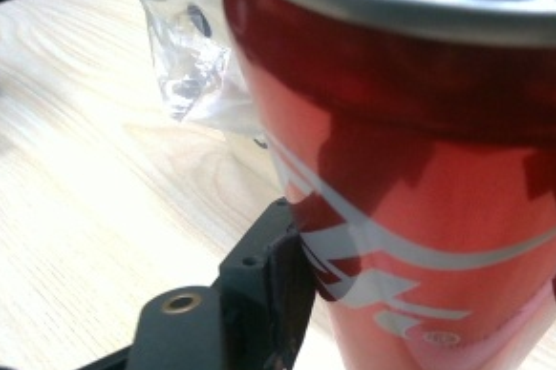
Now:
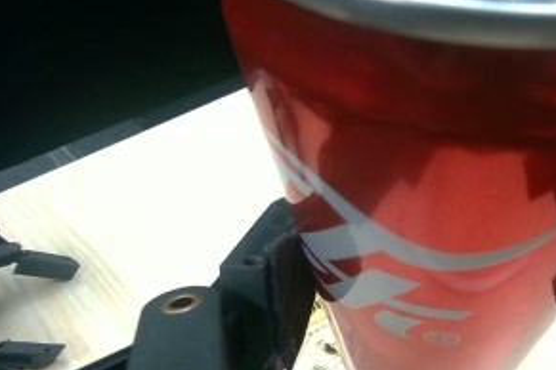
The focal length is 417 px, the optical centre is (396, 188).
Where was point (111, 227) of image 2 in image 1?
[39, 51]
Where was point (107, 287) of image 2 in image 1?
[35, 96]
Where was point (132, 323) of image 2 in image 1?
[65, 122]
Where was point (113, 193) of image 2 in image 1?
[41, 25]
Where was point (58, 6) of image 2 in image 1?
out of view
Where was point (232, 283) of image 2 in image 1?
on the gripper
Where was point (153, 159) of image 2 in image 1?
out of view
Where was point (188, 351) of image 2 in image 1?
on the gripper
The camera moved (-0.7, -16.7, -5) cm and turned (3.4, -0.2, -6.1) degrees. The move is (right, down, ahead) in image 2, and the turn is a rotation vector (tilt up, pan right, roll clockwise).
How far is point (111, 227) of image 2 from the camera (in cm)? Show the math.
Match in image 1: (39, 51)
Lens distortion: small
Corrected for the turn = (39, 51) rotated by (-3.4, 0.2, 6.1) degrees = (63, 42)
Shift in y = 42 - 227 = -185 px
Pixels from centre = 42 - 188 = -146 px
Depth = (focal length · move down - pixels from centre · move ahead) / shift = (417 · (-16.7) - (-146) · (-5)) / (-185) = (-6963.9 - 730) / (-185) = -7693.9 / (-185) = 41.6 cm
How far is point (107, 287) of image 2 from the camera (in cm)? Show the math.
Match in image 1: (35, 96)
Lens distortion: small
Corrected for the turn = (35, 96) rotated by (-3.4, 0.2, 6.1) degrees = (53, 85)
Shift in y = 85 - 287 = -202 px
Pixels from centre = 85 - 188 = -103 px
Depth = (focal length · move down - pixels from centre · move ahead) / shift = (417 · (-16.7) - (-103) · (-5)) / (-202) = (-6963.9 - 515) / (-202) = -7478.9 / (-202) = 37.0 cm
